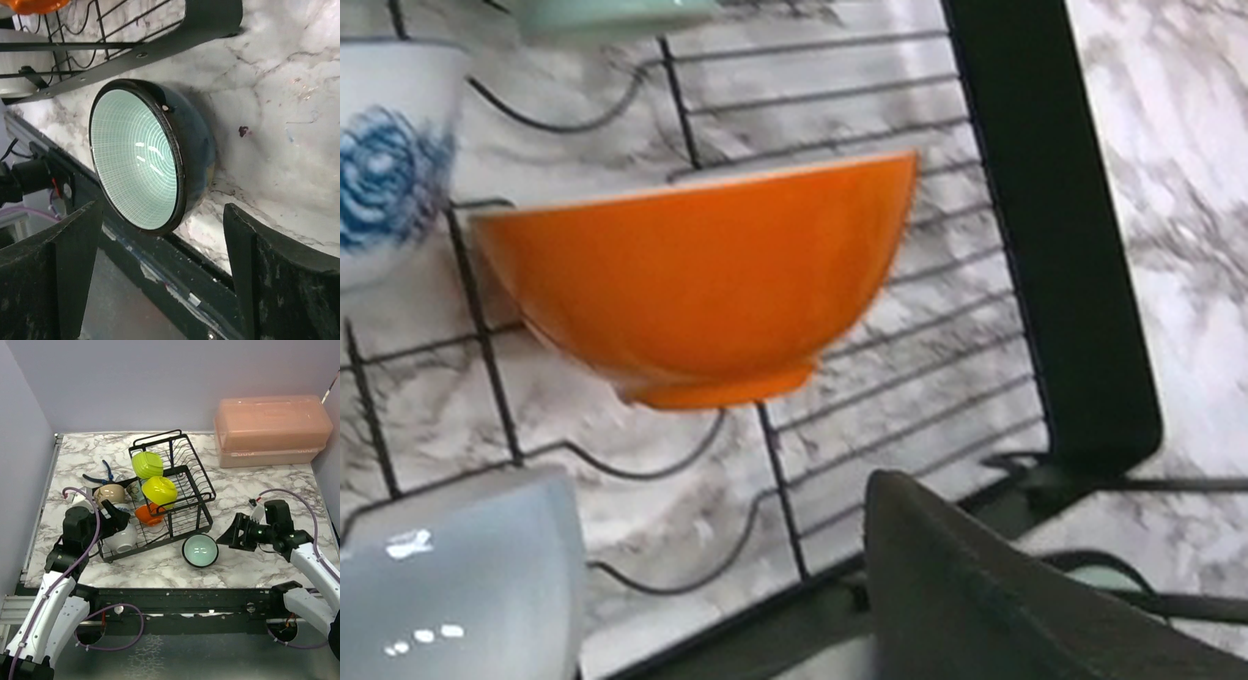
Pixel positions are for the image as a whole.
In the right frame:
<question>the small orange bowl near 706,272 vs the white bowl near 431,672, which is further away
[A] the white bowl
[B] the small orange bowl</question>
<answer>B</answer>
